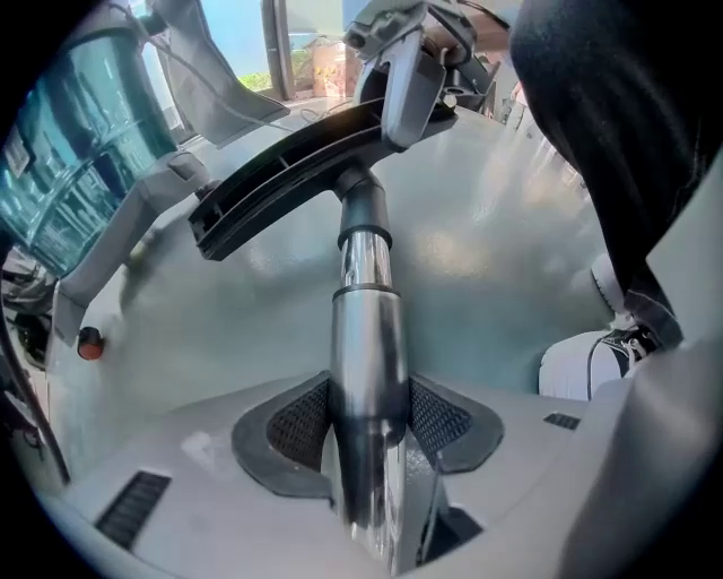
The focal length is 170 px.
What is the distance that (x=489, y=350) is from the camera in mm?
127

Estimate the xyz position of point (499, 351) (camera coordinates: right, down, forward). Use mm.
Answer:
(119, 55, 126)

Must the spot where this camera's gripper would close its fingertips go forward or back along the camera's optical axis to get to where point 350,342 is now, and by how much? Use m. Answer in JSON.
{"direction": "back", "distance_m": 0.027}

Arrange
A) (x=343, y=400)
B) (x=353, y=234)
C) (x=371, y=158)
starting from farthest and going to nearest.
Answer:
(x=371, y=158), (x=353, y=234), (x=343, y=400)

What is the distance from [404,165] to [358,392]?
308 mm

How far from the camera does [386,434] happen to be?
68mm

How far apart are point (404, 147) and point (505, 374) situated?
206 millimetres

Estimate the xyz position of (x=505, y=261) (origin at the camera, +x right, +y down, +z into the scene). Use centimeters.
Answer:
(16.0, -3.3, 16.5)

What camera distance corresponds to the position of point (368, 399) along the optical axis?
0.073 metres

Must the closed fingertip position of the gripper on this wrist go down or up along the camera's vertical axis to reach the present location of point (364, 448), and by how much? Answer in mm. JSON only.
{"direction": "down", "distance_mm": 23}

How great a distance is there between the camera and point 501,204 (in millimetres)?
211

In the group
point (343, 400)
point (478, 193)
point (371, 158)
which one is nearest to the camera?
point (343, 400)

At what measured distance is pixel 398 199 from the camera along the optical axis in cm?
20.4

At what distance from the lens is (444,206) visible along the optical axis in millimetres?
203

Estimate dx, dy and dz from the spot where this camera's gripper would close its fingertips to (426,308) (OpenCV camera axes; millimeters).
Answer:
(42, -38, 30)

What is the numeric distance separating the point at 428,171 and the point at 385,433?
324 millimetres

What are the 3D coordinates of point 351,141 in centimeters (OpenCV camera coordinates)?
(-1.1, -11.4, 10.7)

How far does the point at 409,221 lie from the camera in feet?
0.609

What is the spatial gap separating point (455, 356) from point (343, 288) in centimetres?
10.6

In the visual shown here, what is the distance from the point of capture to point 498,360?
0.124 metres

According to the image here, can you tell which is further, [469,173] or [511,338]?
[469,173]

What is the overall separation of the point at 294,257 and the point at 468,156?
386mm

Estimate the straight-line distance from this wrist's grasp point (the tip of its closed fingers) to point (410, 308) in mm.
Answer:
56

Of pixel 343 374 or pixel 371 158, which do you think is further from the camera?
pixel 371 158

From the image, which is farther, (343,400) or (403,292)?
(403,292)

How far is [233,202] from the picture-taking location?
0.097 metres

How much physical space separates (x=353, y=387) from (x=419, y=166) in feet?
1.028
